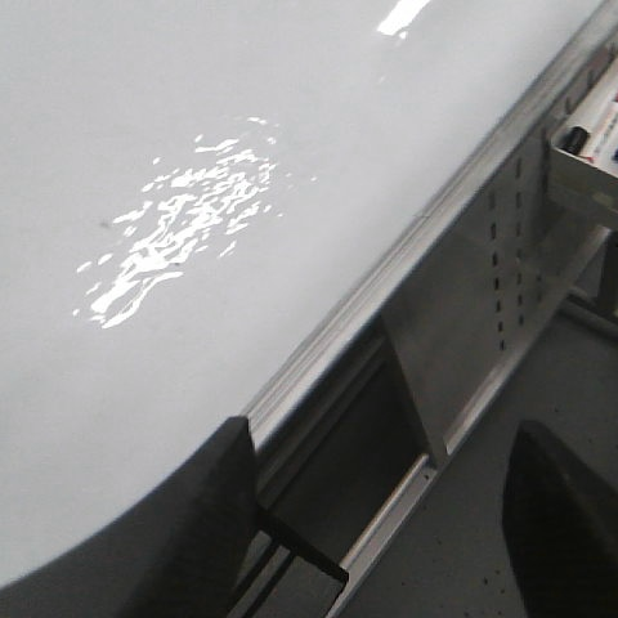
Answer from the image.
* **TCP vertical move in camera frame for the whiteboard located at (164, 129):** up
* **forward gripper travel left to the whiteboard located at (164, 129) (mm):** 194
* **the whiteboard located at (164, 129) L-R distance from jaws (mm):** 94 to the left
